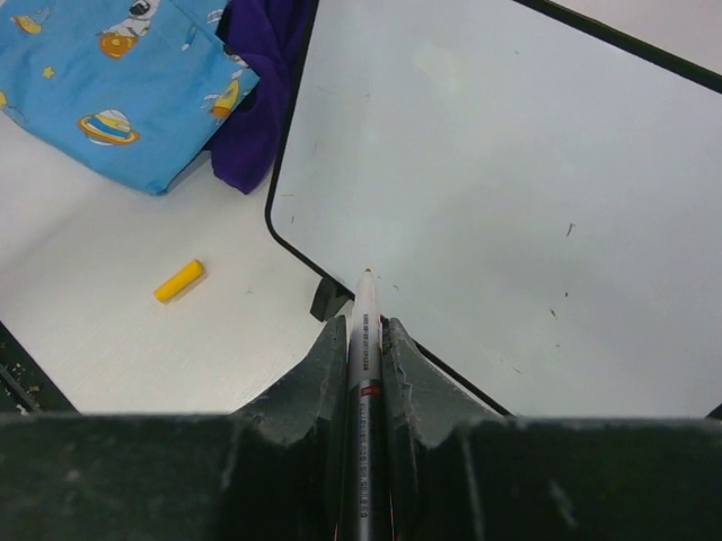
est. distance the thin white marker seen at 366,295 to the spot at 53,136 (cm) = 40.0
the spot at 304,105 → the spot at 316,513 length (cm) = 28.0
farther from camera (the thin white marker seen at 366,295 vs the spot at 53,136) = spot at 53,136
the spot at 266,179 camera depth (cm) = 41.7
